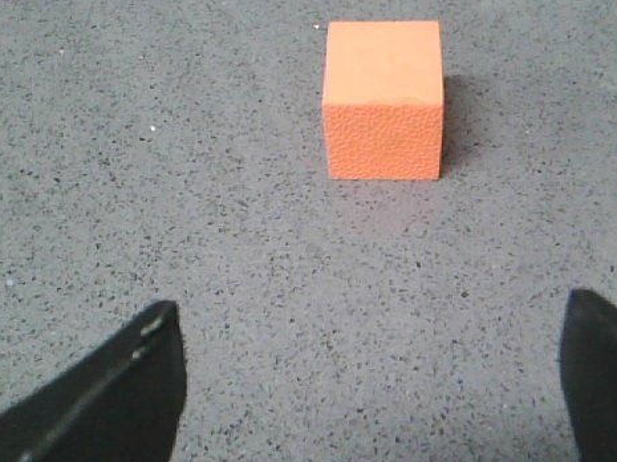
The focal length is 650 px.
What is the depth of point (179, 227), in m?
0.34
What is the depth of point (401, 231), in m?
0.34
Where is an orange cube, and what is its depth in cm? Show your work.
Pixel: (384, 94)
Edges: (382, 21), (382, 178)
Apparent span = 178 − 21 = 157 px
Real span ≈ 8.3 cm
Distance = focal length × real span / apparent span = 650 × 8.3 / 157 = 34.4 cm
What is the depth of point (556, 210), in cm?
34.2
